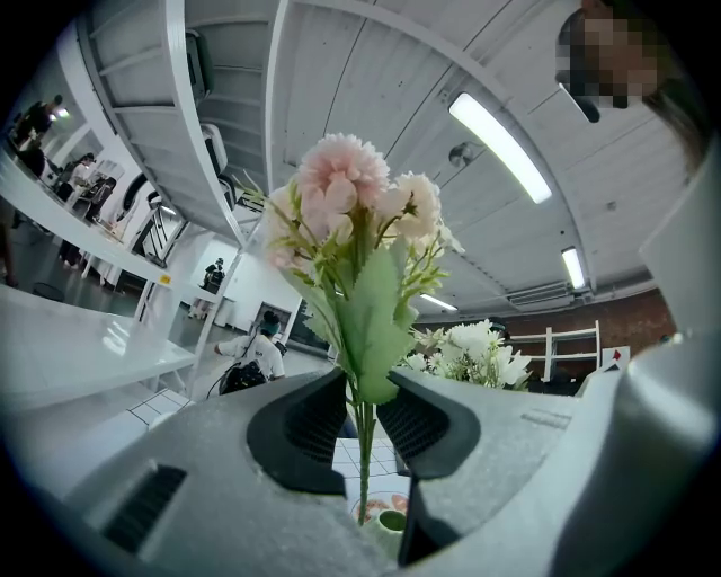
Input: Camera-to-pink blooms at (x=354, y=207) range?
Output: 0.10 m
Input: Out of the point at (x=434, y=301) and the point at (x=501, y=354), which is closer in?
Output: the point at (x=501, y=354)
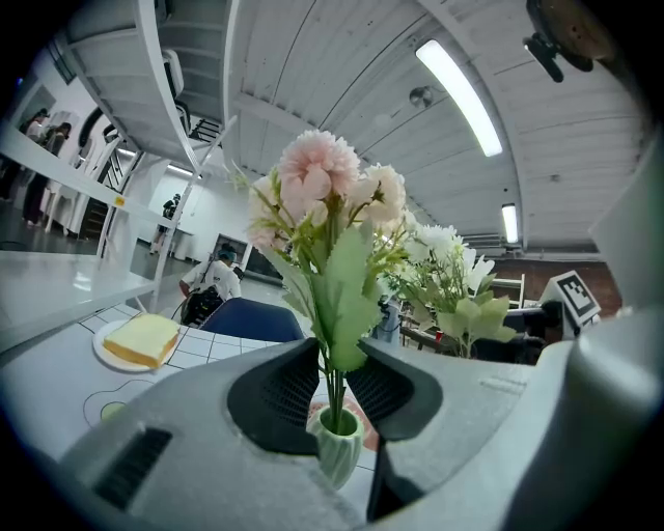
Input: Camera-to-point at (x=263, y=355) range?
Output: 0.07 m
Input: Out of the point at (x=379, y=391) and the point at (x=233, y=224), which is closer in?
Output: the point at (x=379, y=391)
